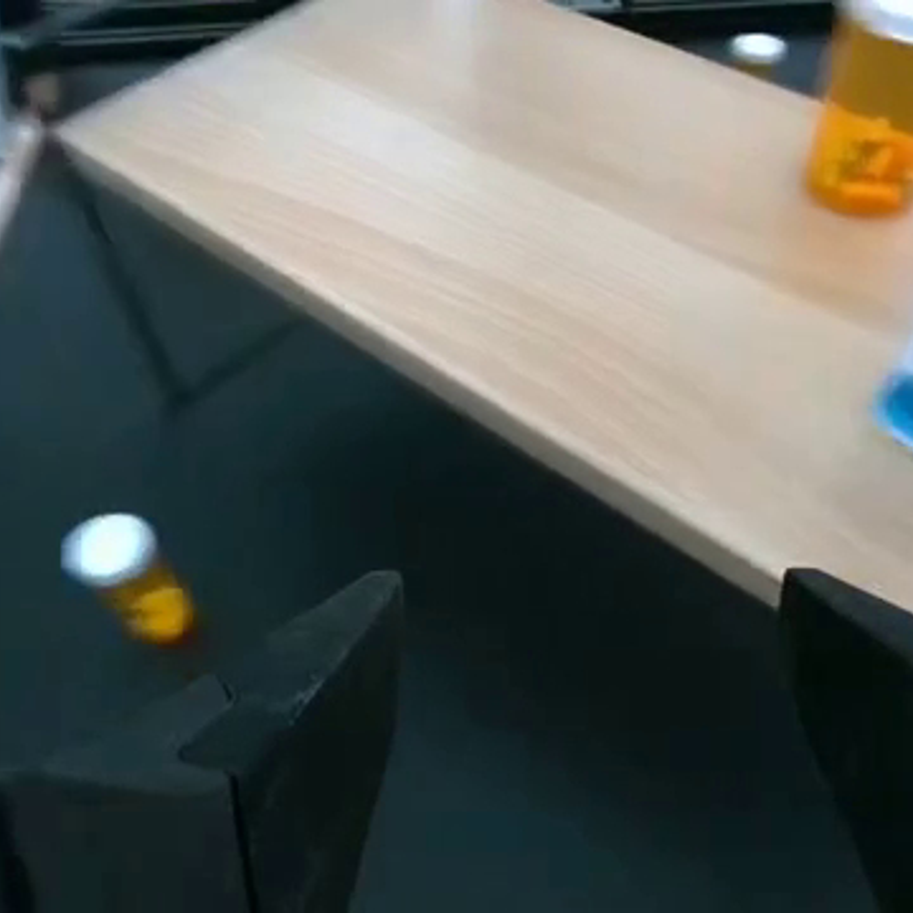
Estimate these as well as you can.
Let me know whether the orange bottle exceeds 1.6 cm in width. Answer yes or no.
yes

